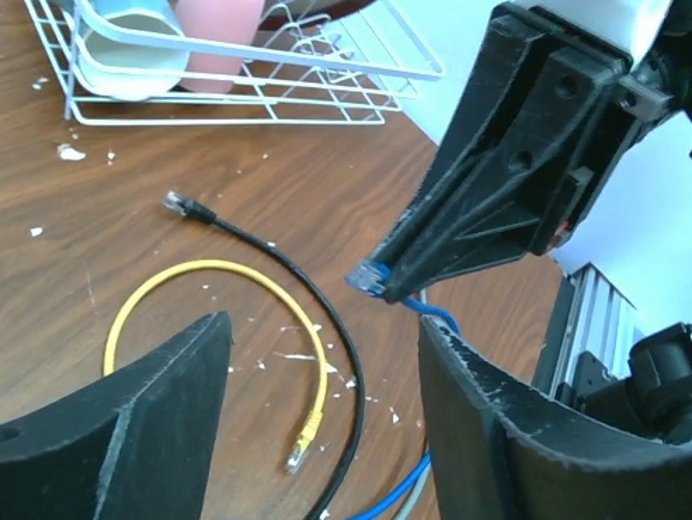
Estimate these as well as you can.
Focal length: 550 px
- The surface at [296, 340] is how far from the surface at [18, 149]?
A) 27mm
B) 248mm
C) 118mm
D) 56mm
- B
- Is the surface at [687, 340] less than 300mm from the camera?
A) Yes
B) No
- B
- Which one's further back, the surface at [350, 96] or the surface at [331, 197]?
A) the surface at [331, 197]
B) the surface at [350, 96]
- B
